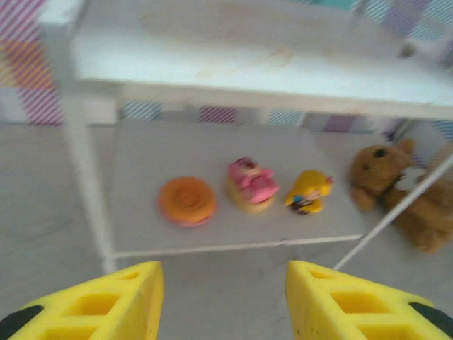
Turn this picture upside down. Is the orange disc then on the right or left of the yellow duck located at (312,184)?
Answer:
Right
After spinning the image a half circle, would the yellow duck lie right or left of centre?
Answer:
Left
